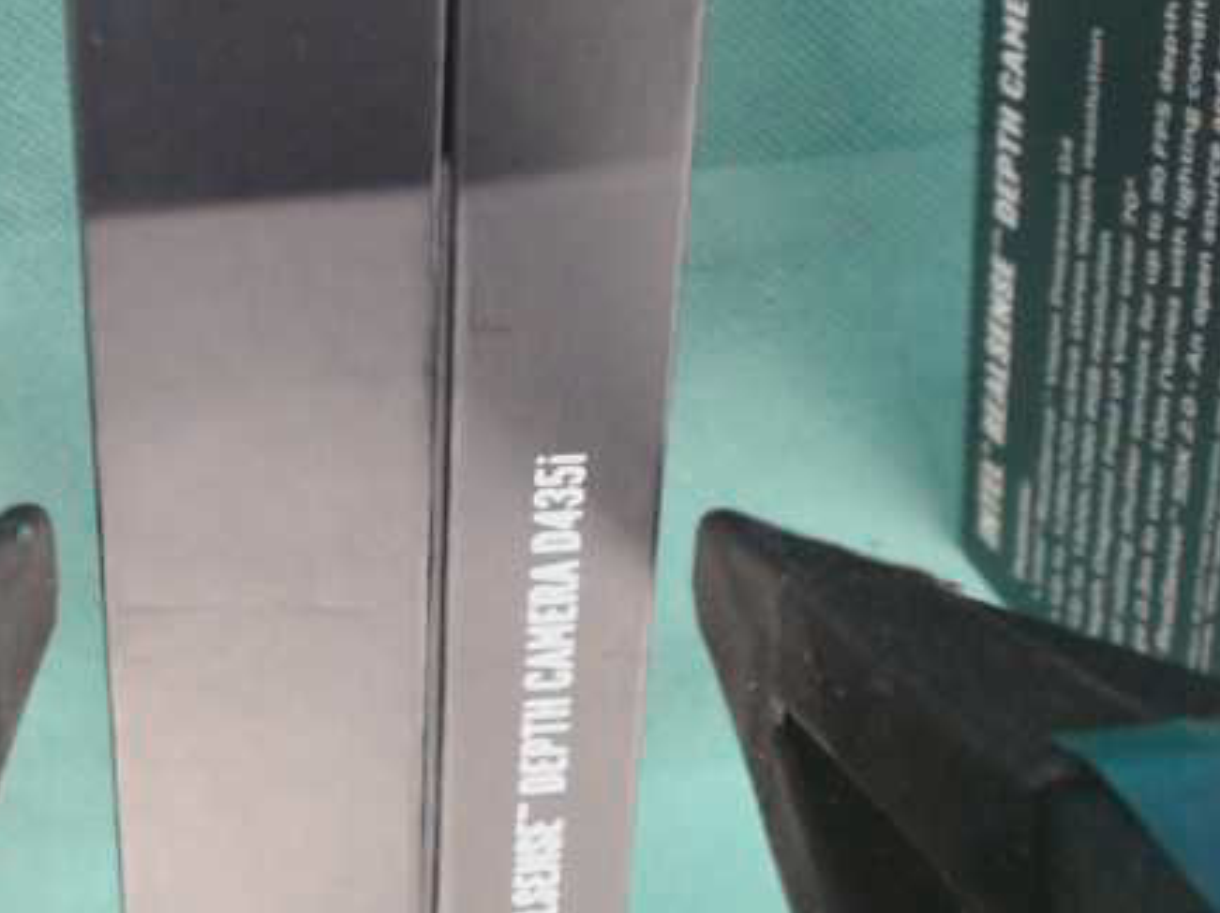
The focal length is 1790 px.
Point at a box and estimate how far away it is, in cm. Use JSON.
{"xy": [386, 51], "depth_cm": 14.4}
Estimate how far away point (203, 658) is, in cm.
16.8
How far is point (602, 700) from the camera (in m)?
0.17
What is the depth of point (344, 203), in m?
0.15
